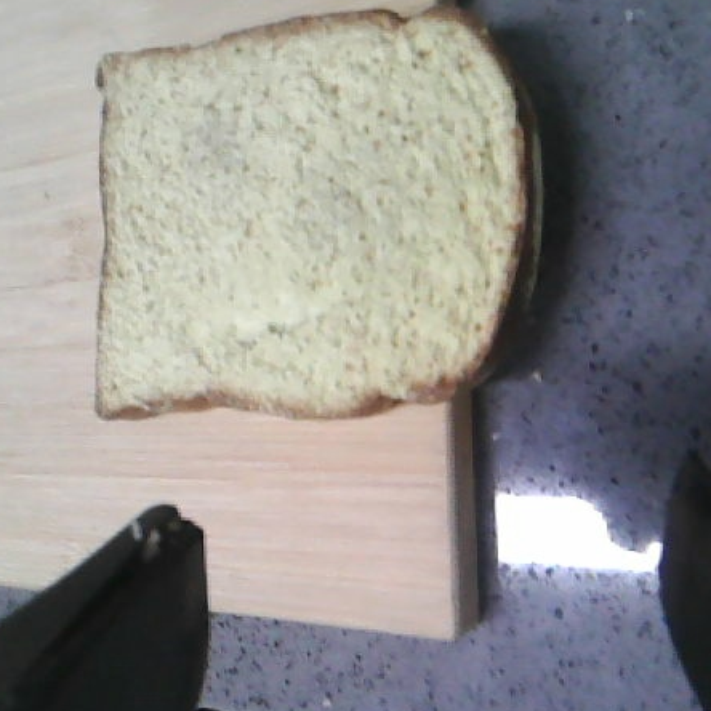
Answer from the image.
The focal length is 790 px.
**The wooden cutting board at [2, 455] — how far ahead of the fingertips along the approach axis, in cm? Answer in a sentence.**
Ignoring sideways offset, the wooden cutting board at [2, 455] is ahead of the fingertips along the gripper's axis by 16.3 cm.

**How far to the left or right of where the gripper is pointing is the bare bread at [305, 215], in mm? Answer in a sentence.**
The arm's lateral step to align the jaws with the bare bread at [305, 215] is 34 mm to the left.

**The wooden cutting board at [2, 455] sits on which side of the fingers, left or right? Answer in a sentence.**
Aligning the TCP with the wooden cutting board at [2, 455] requires a shift to the left.

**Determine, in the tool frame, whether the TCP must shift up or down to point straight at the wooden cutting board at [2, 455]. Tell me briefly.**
It's down in the gripper's frame.

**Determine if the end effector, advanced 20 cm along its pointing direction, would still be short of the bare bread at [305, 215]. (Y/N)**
N

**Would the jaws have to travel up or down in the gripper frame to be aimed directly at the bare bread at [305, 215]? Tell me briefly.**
Shift up.

